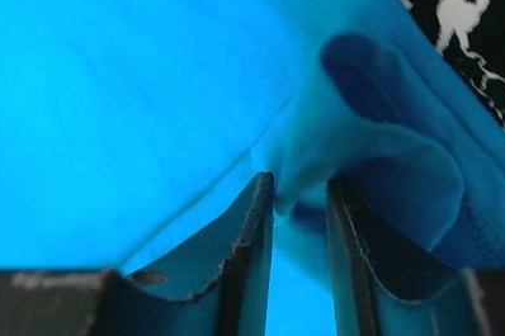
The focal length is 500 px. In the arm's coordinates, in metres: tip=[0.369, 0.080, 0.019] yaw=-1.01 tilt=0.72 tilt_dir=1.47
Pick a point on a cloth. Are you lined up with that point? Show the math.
Cloth: at (140, 22)
Going straight down, the gripper lands at: (298, 186)
Error right in the image ≈ -0.068 m
Error up in the image ≈ 0.039 m
Image right, in the arm's axes = (cos(yaw), sin(yaw)) = (cos(-1.01), sin(-1.01)) = (0.532, -0.847)
Image up, in the arm's axes = (-sin(yaw), cos(yaw)) = (0.847, 0.532)
Move = error right · image right + error up · image up = -0.068 · (0.532, -0.847) + 0.039 · (0.847, 0.532) = (-0.003, 0.078) m
Goal = tip + move = (0.369, 0.080) + (-0.003, 0.078) = (0.366, 0.158) m
Length of the move = √((-0.003)² + 0.078²) = 0.078 m
Lined up (within 0.02 m)? 0.078 ≥ 0.02, so no
